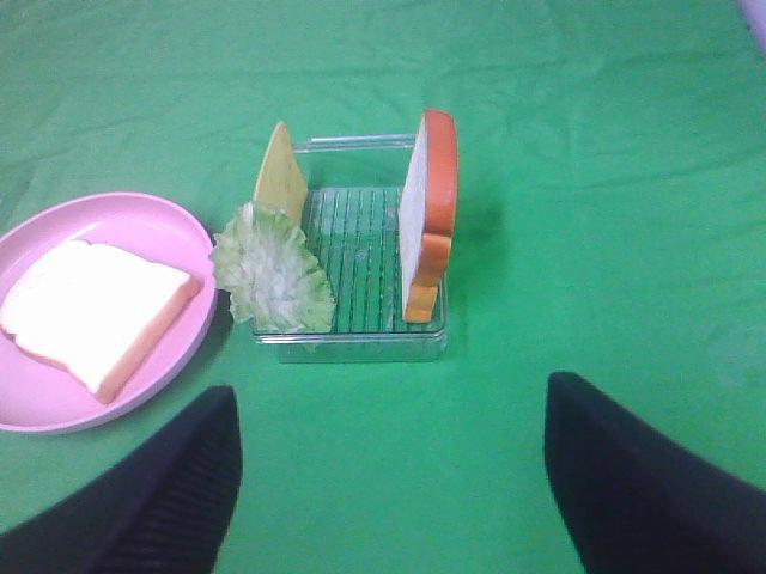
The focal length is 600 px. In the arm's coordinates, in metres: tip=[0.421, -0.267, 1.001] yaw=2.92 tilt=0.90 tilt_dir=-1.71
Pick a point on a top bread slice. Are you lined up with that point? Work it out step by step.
Top bread slice: at (429, 194)
Going straight down, the gripper lands at: (416, 551)
Error right in the picture ≈ 0.016 m
Error up in the picture ≈ 0.183 m
Picture right, in the arm's axes = (cos(yaw), sin(yaw)) = (cos(2.92), sin(2.92)) = (-0.976, 0.220)
Picture up, in the arm's axes = (-sin(yaw), cos(yaw)) = (-0.220, -0.976)
Move = error right · picture right + error up · picture up = 0.016 · (-0.976, 0.220) + 0.183 · (-0.220, -0.976) = (-0.056, -0.175) m
Goal = tip + move = (0.421, -0.267) + (-0.056, -0.175) = (0.365, -0.442) m
Distance to move = √((-0.056)² + (-0.175)²) = 0.184 m
Lined up (within 0.02 m)? 0.184 ≥ 0.02, so no
